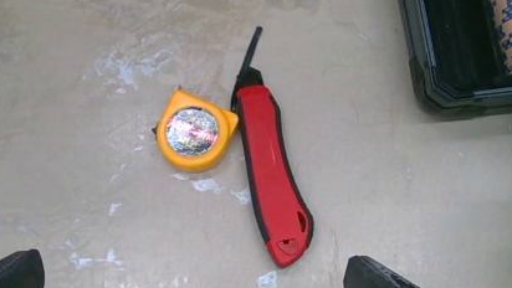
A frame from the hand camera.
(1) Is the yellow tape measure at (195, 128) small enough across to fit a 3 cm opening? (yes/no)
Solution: No.
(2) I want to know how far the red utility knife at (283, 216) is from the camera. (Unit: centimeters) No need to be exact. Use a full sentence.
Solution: Measured from the camera, the red utility knife at (283, 216) is 40 cm away.
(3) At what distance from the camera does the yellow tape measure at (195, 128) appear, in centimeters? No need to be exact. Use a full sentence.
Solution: The distance between the lens and the yellow tape measure at (195, 128) is 42 cm.
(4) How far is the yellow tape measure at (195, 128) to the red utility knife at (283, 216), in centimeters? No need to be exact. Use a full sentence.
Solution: Measured in 3D, the distance from the yellow tape measure at (195, 128) to the red utility knife at (283, 216) is 10 cm.
